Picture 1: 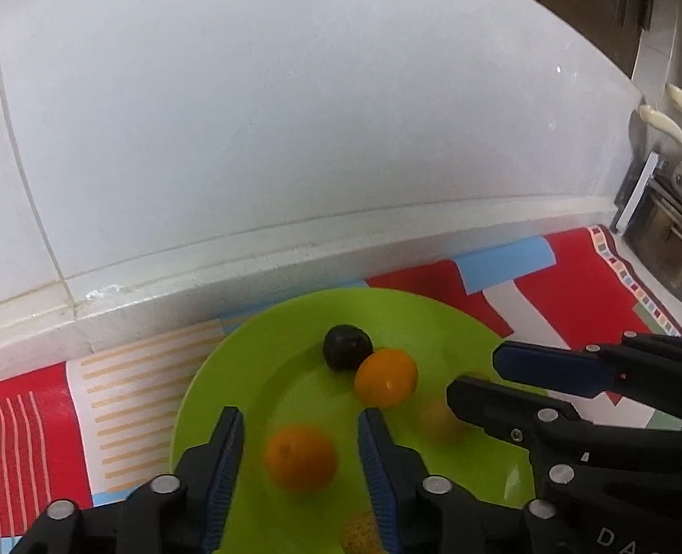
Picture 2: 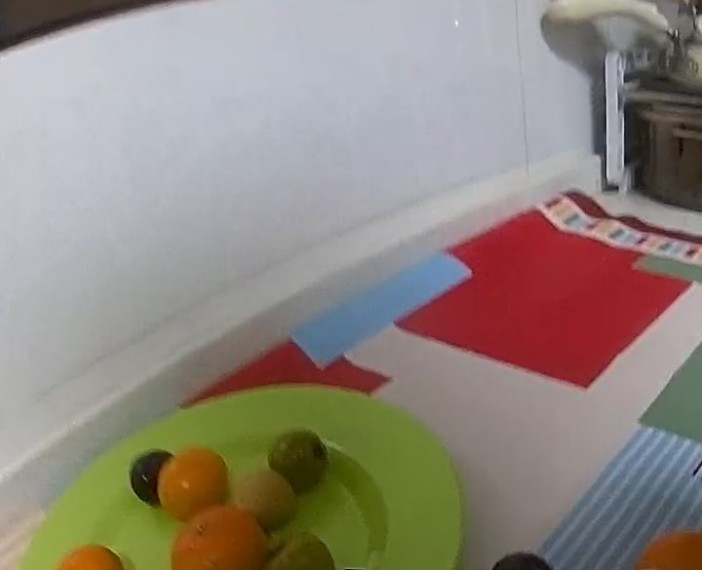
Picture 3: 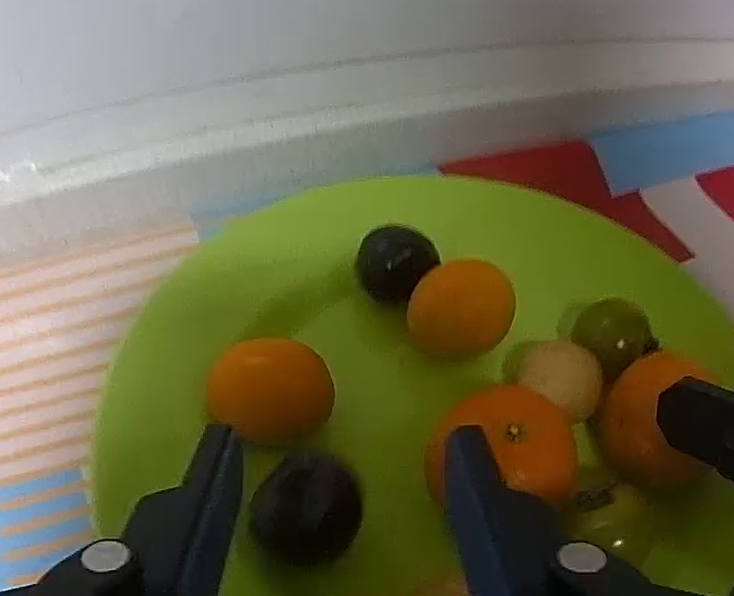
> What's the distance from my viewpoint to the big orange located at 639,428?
16.3cm or so.
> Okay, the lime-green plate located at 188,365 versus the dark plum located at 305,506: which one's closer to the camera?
Closer: the dark plum
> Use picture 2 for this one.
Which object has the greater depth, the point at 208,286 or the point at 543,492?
I'd go with the point at 208,286.
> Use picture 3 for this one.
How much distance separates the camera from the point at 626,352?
It's 18.8cm away.
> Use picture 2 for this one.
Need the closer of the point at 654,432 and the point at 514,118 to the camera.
The point at 654,432 is in front.
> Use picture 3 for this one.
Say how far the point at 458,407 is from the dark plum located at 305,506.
It's about 4.8cm.
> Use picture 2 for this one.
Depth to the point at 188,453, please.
About 27.1cm.
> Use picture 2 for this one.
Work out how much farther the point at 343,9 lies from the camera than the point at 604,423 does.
12.0cm behind.
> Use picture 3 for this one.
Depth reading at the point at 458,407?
The camera is 16.1cm from the point at 458,407.
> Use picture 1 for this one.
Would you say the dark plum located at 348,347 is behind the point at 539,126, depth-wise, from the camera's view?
no
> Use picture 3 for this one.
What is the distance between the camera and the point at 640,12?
Roughly 27.0cm from the viewpoint.
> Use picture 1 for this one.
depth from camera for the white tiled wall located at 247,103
15.7cm from the camera.
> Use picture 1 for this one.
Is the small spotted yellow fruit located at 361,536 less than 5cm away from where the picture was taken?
no
